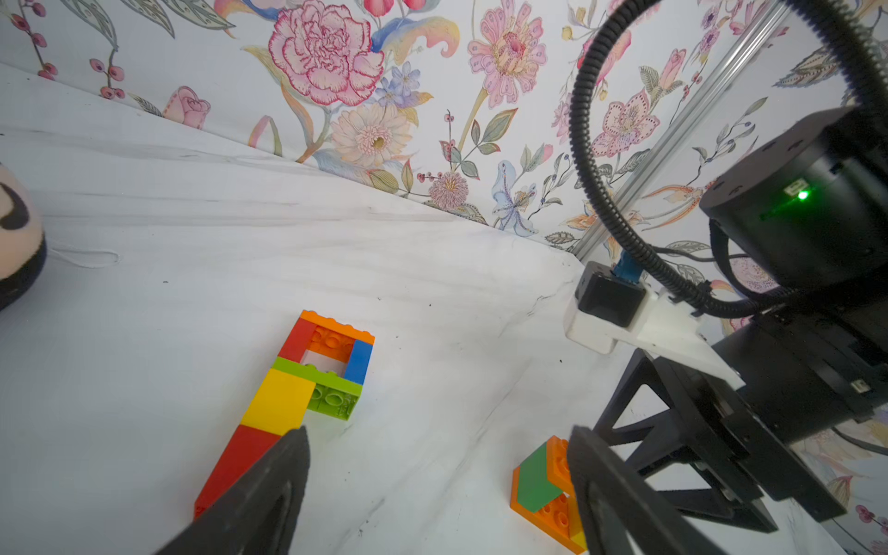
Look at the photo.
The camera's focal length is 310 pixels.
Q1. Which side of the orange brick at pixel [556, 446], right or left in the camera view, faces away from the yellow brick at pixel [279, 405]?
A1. right

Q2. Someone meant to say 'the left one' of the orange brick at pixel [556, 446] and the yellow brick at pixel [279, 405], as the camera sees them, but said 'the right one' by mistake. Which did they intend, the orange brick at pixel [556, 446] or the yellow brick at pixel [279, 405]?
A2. the yellow brick

